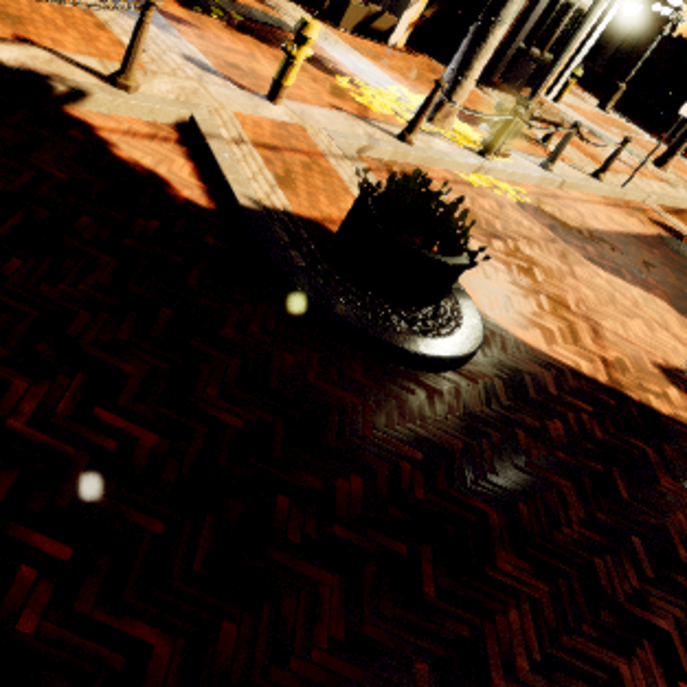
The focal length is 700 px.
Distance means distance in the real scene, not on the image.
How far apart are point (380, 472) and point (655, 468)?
3.01 m

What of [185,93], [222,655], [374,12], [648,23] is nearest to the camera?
[222,655]

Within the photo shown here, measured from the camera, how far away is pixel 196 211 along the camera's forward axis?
5.64 meters

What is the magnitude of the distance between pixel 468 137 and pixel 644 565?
28.0 feet

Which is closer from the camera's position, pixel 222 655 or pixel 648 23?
pixel 222 655

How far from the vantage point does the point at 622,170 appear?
56.3 feet

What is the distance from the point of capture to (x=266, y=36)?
11.1m

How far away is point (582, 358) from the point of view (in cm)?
735

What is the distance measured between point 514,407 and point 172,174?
3394mm

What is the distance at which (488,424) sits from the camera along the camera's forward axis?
5.38 meters

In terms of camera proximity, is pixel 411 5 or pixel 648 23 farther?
pixel 648 23

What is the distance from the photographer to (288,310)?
517 cm

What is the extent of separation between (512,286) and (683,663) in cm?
436

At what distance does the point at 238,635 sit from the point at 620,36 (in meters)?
43.7

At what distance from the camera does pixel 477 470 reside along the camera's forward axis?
482cm

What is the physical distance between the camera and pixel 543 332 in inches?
291

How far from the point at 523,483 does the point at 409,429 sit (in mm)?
876

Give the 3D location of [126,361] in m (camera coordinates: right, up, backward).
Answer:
(-1.23, -0.10, -3.80)

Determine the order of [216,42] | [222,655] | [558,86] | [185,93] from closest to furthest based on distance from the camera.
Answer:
1. [222,655]
2. [185,93]
3. [216,42]
4. [558,86]

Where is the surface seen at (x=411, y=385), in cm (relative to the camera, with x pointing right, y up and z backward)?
(44, -32, -525)

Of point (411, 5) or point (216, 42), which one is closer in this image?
point (216, 42)

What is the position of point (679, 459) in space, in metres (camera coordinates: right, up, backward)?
(2.76, -1.02, -6.61)

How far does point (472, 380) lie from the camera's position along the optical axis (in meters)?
5.79
